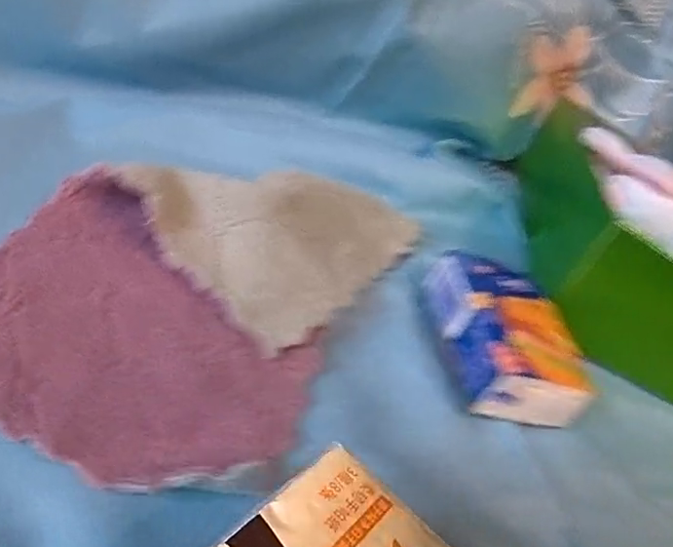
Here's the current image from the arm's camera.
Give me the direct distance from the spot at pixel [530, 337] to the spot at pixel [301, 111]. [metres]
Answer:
0.209m
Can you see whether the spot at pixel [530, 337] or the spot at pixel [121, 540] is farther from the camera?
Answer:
the spot at pixel [530, 337]
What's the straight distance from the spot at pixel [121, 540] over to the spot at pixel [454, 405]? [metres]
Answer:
0.135m
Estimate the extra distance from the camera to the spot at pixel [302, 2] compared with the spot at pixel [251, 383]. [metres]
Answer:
0.119m
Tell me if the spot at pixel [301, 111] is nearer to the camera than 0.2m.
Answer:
no
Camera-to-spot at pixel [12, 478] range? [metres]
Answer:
0.143m
